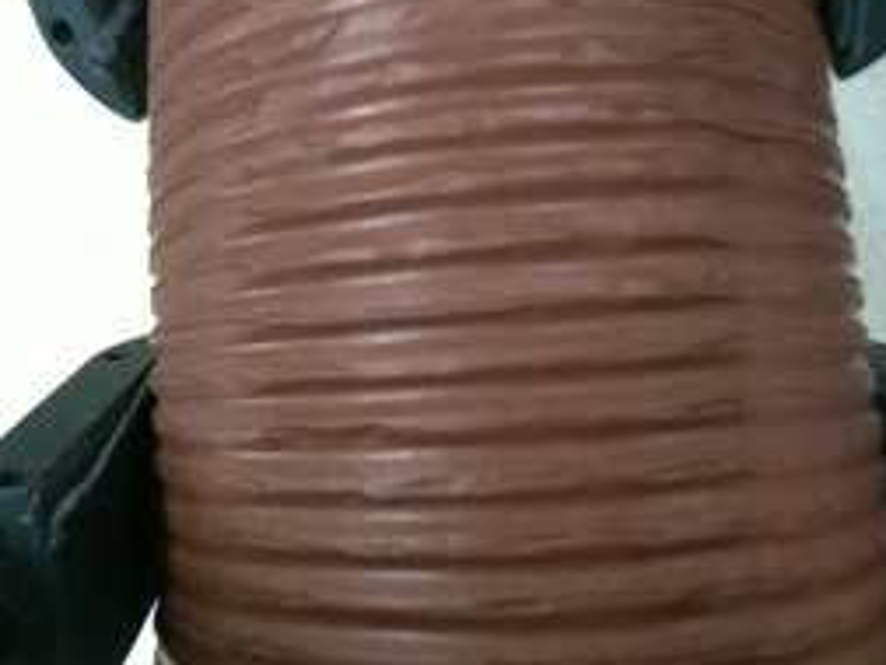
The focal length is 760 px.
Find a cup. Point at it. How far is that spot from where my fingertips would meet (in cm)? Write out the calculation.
Where the fingertips would meet: at (498, 365), depth ≈ 11.4 cm
Cup: at (499, 278), depth ≈ 5.4 cm
Ahead = object depth - fingertip depth = 5.4 - 11.4 = -6.0 cm
Right of the fingertips ≈ -0.5 cm
Down from the fingertips ≈ -1.0 cm
Total distance = sqrt(ahead^2 + right^2 + down^2) = sqrt((-6.0)^2 + (-0.5)^2 + (-1.0)^2) = 6.1 cm
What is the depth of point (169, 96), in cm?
7.1
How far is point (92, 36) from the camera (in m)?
0.10
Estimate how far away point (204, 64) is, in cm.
6.6
